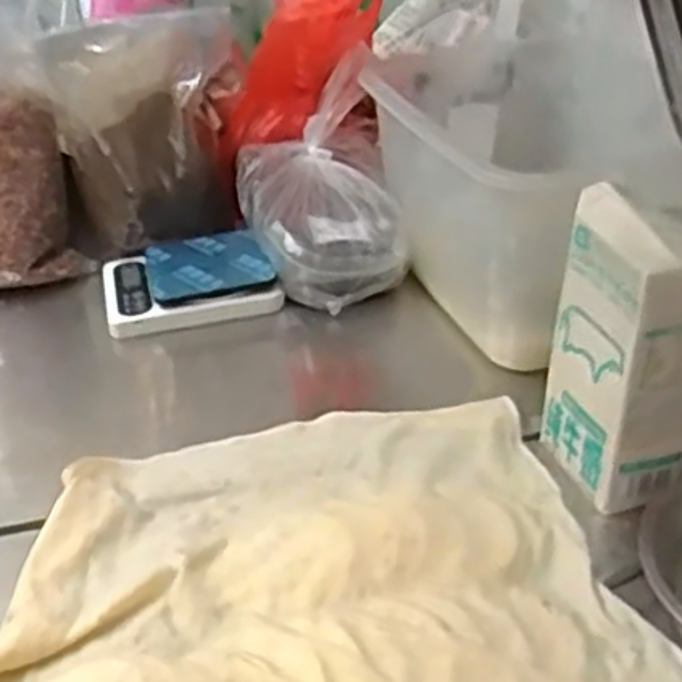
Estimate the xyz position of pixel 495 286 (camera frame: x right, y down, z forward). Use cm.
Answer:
(12.4, -4.4, 82.7)

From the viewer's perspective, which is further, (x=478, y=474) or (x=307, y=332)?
(x=307, y=332)

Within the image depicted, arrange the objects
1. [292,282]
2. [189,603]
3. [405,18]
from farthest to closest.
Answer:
[405,18]
[292,282]
[189,603]

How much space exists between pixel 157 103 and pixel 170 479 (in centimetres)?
45.7

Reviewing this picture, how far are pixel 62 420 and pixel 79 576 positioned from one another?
1.278ft

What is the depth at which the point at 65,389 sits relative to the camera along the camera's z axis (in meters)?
1.013

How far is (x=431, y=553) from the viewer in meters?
0.651

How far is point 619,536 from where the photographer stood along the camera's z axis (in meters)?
0.706

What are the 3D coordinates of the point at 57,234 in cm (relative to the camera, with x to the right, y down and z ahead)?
(-31.6, -11.8, 102.9)

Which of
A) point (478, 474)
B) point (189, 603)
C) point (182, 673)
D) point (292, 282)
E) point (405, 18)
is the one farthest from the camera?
point (405, 18)

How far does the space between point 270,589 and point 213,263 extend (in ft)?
1.519

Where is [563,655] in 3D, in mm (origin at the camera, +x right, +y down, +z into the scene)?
(134, 195, 611)

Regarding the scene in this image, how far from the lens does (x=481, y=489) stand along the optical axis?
2.397 ft

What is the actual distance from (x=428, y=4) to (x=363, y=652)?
34.24 inches

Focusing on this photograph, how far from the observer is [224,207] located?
41.51 inches

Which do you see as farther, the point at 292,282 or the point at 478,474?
the point at 292,282

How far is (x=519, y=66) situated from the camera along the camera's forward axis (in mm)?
1054

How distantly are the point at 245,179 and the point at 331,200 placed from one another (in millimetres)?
106

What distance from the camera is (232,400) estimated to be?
100.4 cm

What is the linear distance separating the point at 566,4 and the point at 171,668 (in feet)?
2.782

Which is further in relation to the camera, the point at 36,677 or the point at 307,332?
the point at 307,332

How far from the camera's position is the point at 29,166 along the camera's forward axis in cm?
97.2

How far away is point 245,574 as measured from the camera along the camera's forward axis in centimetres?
64.2
